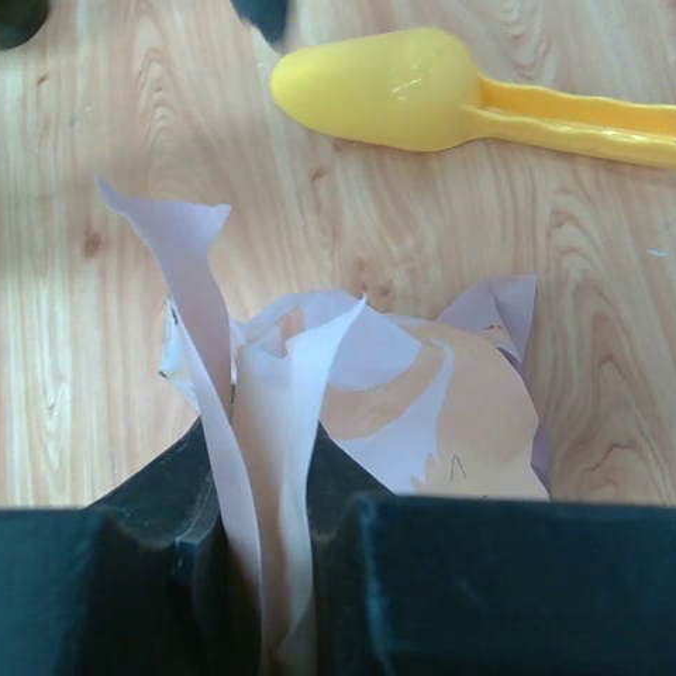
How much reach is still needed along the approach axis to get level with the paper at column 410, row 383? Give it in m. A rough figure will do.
0.03 m
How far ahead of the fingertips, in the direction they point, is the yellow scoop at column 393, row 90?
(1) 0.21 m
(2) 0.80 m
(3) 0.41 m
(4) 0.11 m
1
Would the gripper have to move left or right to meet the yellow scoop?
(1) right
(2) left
1
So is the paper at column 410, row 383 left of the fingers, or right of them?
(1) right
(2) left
1
